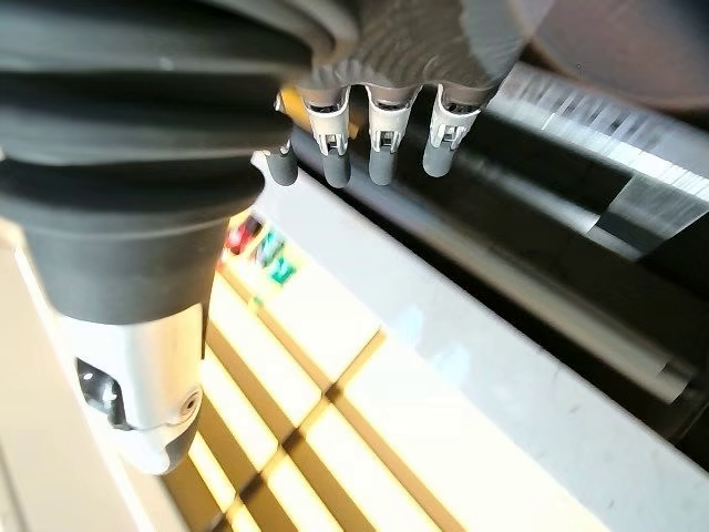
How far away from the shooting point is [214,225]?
6.8 centimetres

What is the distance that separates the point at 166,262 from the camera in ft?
0.237

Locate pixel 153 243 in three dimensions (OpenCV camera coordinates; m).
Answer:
(-0.034, -0.007, 0.064)

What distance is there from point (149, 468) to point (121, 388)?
0.058m

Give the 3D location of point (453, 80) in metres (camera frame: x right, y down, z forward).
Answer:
(0.034, -0.060, 0.104)

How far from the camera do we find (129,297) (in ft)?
0.261

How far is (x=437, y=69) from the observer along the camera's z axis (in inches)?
3.77

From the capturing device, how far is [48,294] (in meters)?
0.066

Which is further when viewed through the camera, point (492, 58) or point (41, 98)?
point (492, 58)

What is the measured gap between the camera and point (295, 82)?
65 mm

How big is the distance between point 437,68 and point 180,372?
125 millimetres

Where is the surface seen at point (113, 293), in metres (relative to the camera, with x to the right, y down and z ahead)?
(-0.047, 0.002, 0.074)

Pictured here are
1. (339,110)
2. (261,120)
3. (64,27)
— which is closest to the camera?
(64,27)

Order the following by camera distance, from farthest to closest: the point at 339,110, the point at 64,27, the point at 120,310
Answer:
the point at 339,110 → the point at 120,310 → the point at 64,27

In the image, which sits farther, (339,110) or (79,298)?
(339,110)

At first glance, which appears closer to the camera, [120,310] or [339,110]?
[120,310]

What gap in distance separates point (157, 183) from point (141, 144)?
0.40 inches

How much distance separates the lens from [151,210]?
0.056 meters

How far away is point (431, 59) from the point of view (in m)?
0.090

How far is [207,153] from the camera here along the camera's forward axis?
5.5 centimetres

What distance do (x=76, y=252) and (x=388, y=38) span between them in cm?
7.8
